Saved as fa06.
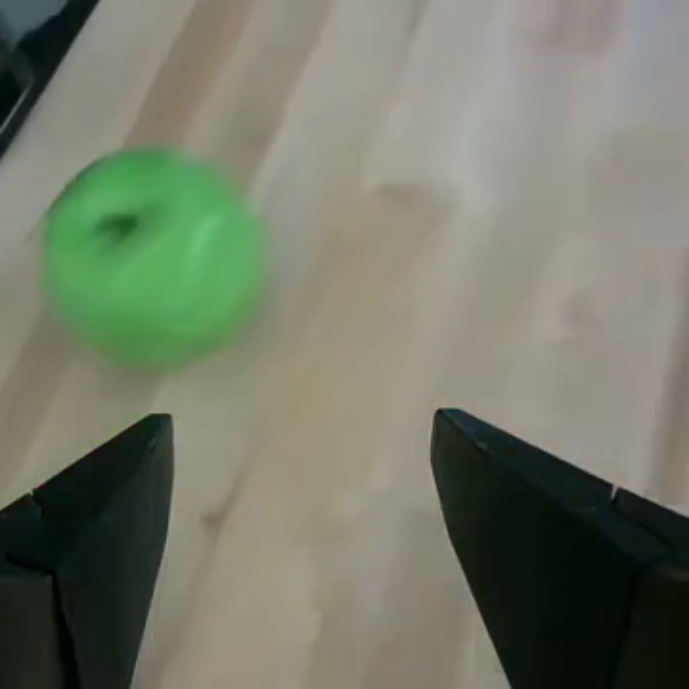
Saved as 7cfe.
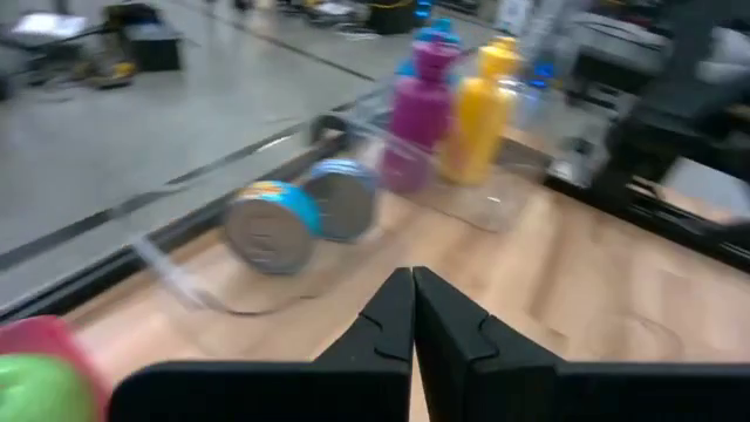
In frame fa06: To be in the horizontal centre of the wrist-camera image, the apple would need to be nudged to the right.
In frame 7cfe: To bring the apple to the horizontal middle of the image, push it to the right.
